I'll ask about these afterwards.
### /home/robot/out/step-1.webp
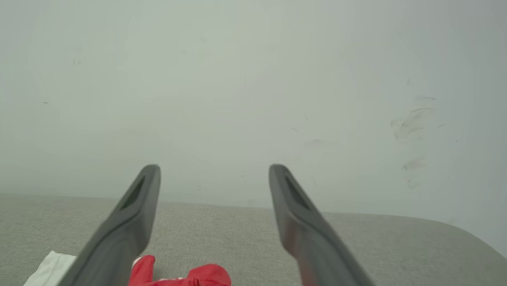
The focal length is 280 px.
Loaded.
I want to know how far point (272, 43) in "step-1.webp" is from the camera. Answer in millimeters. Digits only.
582

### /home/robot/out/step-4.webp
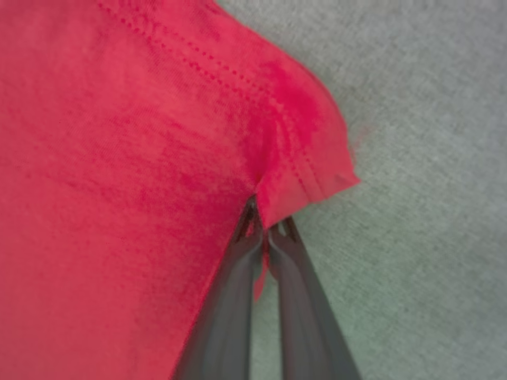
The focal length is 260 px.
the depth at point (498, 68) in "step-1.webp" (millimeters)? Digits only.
597

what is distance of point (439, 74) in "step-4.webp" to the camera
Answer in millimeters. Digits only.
75

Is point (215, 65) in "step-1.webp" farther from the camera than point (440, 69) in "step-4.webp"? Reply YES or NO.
YES

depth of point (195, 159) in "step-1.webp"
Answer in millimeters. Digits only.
649

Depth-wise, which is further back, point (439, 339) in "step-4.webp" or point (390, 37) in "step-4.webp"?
point (439, 339) in "step-4.webp"

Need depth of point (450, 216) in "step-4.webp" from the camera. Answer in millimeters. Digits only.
86

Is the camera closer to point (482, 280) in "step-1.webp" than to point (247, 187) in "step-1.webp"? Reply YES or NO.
YES

